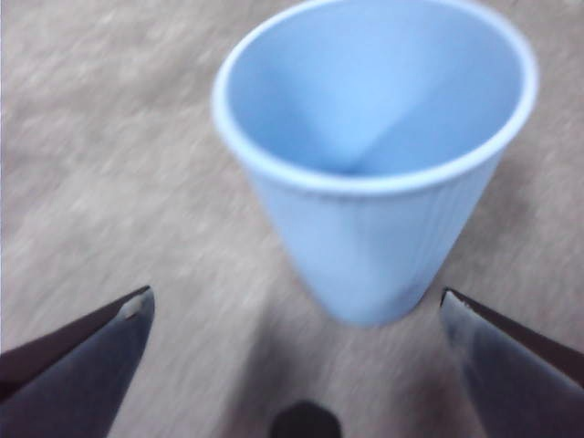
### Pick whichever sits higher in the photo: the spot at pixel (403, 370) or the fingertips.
the fingertips

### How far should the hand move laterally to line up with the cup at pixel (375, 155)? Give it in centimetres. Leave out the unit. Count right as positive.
3.3

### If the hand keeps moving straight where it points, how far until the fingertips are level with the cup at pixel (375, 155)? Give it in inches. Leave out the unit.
2.2

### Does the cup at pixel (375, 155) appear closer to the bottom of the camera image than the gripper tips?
no

